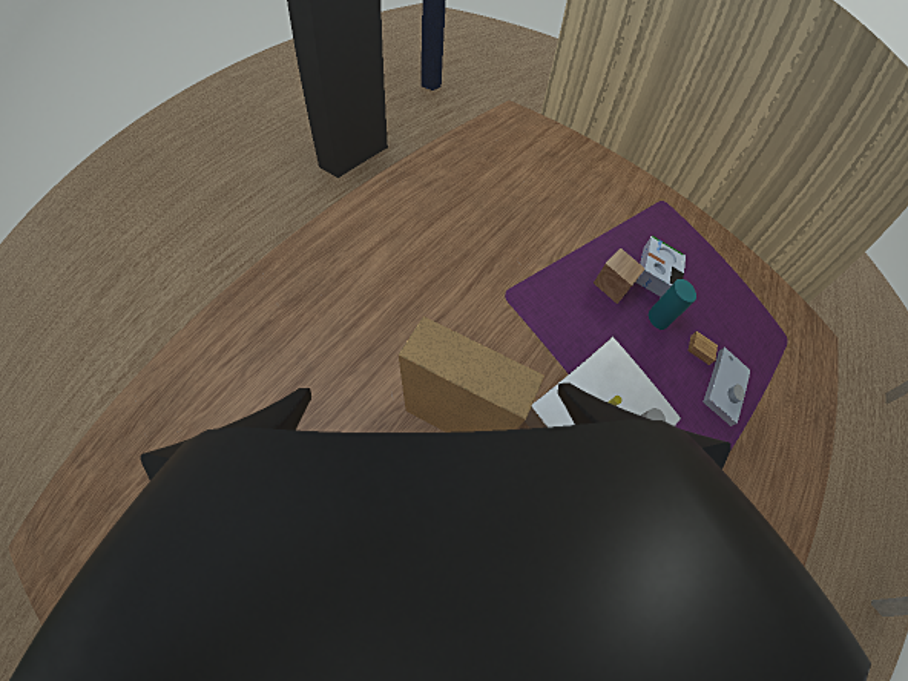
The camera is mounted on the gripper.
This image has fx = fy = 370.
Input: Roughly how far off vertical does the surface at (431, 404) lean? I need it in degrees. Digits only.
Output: 0
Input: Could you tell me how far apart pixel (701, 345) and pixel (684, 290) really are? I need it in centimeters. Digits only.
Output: 9.6
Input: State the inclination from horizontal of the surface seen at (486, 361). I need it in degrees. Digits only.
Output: 0
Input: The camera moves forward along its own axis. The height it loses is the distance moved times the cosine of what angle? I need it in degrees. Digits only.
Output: 27
